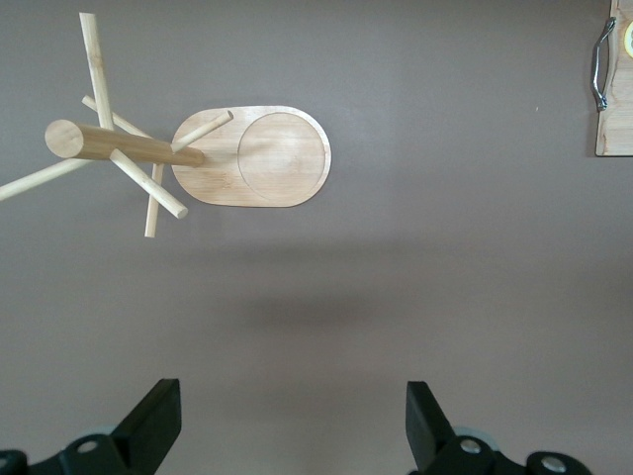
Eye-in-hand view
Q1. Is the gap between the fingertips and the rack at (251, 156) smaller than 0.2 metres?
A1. No.

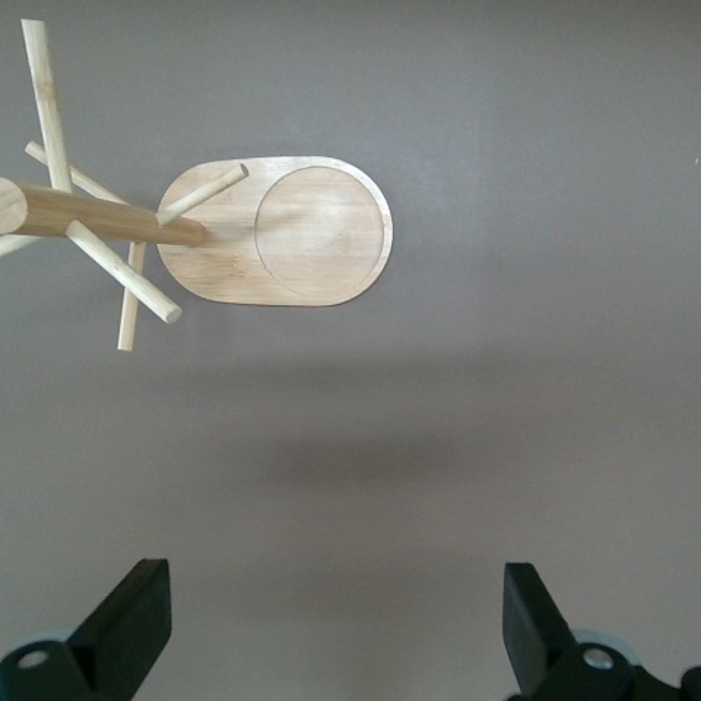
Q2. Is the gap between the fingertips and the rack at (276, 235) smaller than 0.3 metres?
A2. No.

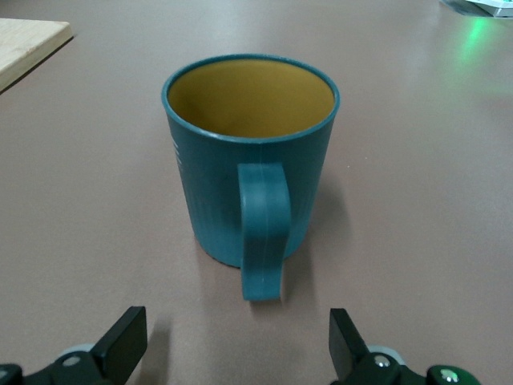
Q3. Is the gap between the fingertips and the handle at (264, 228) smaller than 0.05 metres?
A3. No.

